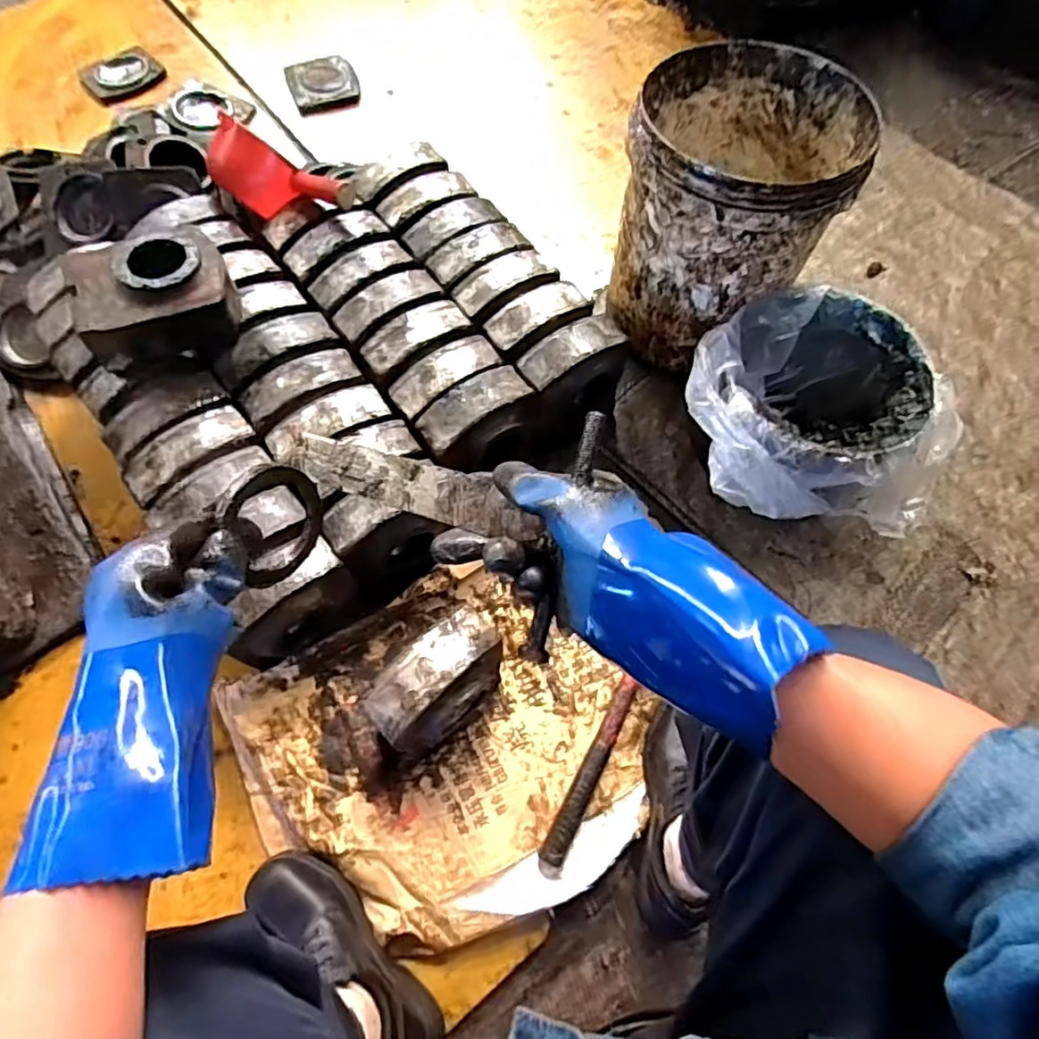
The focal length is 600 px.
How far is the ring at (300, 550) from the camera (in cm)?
44.1
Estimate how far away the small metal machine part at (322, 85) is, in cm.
127.9
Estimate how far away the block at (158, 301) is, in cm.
79.7
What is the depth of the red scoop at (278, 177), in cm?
89.4
